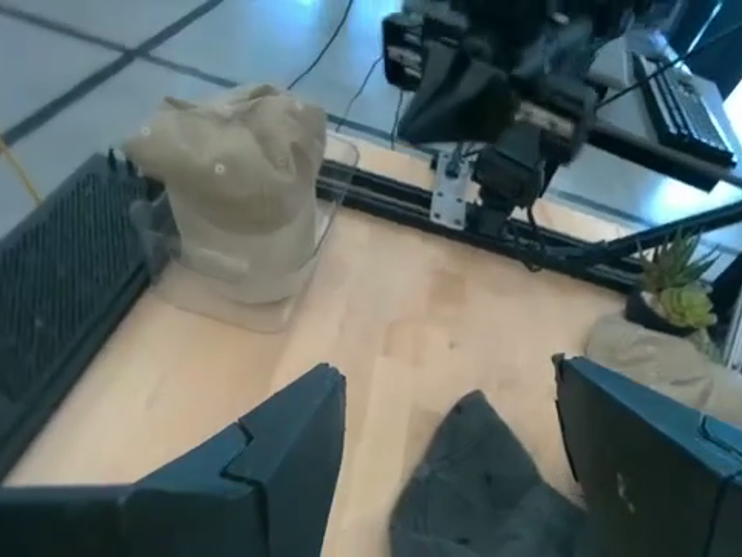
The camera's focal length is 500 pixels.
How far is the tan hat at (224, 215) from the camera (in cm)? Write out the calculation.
Physical span ≈ 17.6 cm
Edges: (224, 93), (224, 282)
Span in pixels = 282 − 93 = 189 px
Depth = focal length × physical span / span in pixels = 500 × 17.6 / 189 = 46.6 cm
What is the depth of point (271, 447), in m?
0.067
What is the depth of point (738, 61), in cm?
417.5
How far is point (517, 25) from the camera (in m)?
0.343
